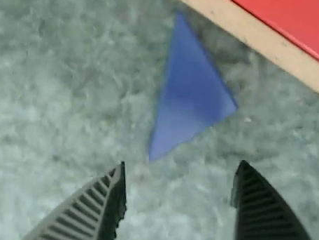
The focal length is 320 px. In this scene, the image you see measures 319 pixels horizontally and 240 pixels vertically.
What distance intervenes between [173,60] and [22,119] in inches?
3.11

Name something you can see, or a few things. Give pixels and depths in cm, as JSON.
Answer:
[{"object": "blue-violet triangle", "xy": [192, 97], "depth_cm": 14.2}]

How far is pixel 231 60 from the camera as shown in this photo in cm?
14.0

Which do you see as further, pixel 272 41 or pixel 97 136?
pixel 97 136

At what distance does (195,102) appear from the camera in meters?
0.14

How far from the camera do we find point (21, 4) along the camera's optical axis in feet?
0.45

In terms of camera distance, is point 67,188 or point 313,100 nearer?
point 313,100

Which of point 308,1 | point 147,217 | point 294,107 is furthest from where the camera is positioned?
point 147,217

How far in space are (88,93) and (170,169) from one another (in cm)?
5.5

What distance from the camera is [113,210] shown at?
0.354ft

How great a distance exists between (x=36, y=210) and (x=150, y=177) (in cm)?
6.6

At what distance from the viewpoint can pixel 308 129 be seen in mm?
149

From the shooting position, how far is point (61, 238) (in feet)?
0.28

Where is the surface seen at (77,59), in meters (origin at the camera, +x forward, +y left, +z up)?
(0.143, 0.037, 0.027)

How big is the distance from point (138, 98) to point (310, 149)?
0.09 m

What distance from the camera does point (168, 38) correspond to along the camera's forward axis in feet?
0.45

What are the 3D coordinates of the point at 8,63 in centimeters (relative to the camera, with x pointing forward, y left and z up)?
(14.6, 6.9, 2.5)

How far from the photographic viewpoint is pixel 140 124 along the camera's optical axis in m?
0.15
